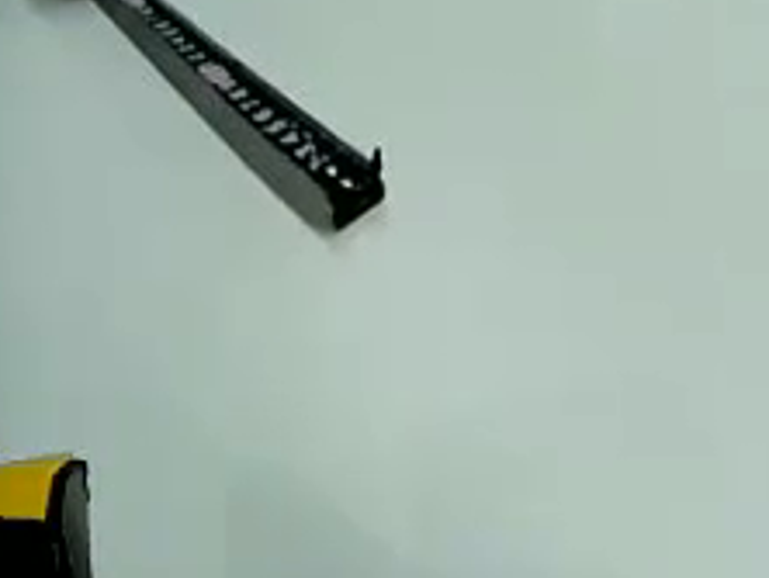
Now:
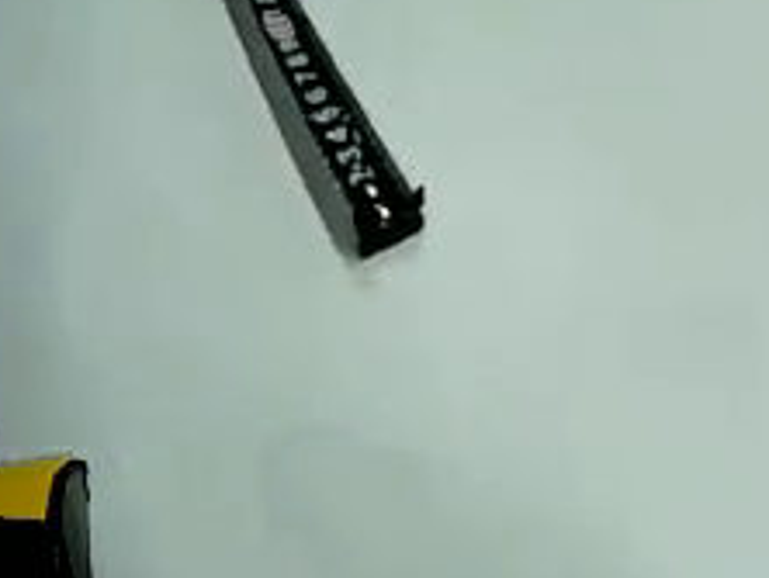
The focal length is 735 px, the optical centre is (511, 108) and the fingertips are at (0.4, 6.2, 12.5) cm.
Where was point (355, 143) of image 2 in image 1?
[307, 141]
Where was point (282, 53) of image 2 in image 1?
[224, 91]
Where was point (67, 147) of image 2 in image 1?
[31, 200]
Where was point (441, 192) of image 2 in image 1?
[391, 167]
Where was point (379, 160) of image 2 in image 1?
[333, 147]
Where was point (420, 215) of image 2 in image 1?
[379, 182]
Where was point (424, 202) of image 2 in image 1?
[381, 169]
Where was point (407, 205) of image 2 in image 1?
[367, 174]
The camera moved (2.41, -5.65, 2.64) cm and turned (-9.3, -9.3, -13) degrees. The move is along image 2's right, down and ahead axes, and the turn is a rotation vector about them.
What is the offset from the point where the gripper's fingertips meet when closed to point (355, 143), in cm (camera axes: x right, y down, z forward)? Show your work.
Same point in image 1: (307, 141)
Lens distortion: small
With the camera's turn undone = (307, 141) rotated by (9.3, 9.3, 13) degrees = (440, -10)
Shift in y = -10 − 143 = -153 px
Pixels from centre = -10 − 108 = -118 px
Depth = (focal length × move down − pixels from centre × move ahead) ÷ shift = (735 × (-5.65) − (-118) × 2.64) ÷ (-153) = (-4152.75 − (-311.52)) ÷ (-153) = -3841.23 ÷ (-153) = 25.1 cm
Right of the camera = (x − centre x) × depth ÷ focal length = (355 − 511) × 25.1 ÷ 735 = -5.3 cm
Down from the camera = (y − centre y) × depth ÷ focal length = (143 − 108) × 25.1 ÷ 735 = 1.2 cm
Offset = (right, down, depth) − fingertips = (-5.3, 1.2, 25.1) − (0.4, 6.2, 12.5) = (-5.7, -5.0, 12.6) cm
Between the fingers? no
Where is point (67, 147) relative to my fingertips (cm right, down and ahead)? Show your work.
Same point in image 1: (31, 200)
Lens distortion: large, but it mostly cancels out here
With the camera's turn undone = (31, 200) rotated by (9.3, 9.3, 13) degrees = (189, -10)
Shift in y = -10 − 147 = -157 px
Pixels from centre = -10 − 108 = -118 px
Depth = (focal length × move down − pixels from centre × move ahead) ÷ shift = (735 × (-5.65) − (-118) × 2.64) ÷ (-157) = (-4152.75 − (-311.52)) ÷ (-157) = -3841.23 ÷ (-157) = 24.5 cm
Right of the camera ≈ -17.0 cm
Down from the camera ≈ 1.5 cm
Offset = (right, down, depth) − fingertips = (-17.0, 1.5, 24.5) − (0.4, 6.2, 12.5) = (-17.4, -4.7, 12.0) cm
Between the fingers? no
